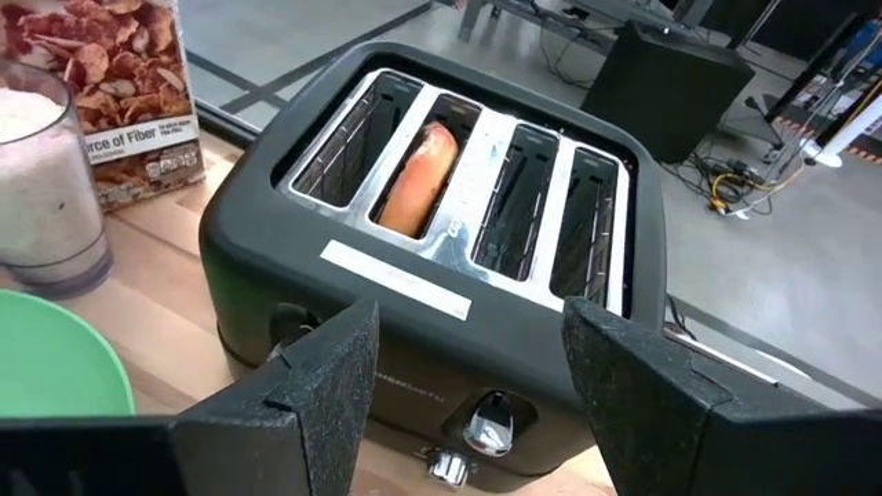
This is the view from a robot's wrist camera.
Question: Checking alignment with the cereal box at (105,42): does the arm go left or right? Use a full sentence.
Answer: With respect to the fingers, the cereal box at (105,42) is located on the left.

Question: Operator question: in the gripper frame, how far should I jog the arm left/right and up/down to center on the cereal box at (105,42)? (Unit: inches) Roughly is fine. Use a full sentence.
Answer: To center the cereal box at (105,42) on the tool axis, the gripper moves 10 in left and 3 in up.

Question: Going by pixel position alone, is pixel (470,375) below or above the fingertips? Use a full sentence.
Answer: In the photo, pixel (470,375) is below the fingertips.

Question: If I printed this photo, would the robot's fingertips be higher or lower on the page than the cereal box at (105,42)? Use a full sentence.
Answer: In the photo, the robot's fingertips appear lower than the cereal box at (105,42).

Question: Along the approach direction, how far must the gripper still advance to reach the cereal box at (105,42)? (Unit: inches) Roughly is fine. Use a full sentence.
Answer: The approach depth from the fingertips to the cereal box at (105,42) is about 10 in.

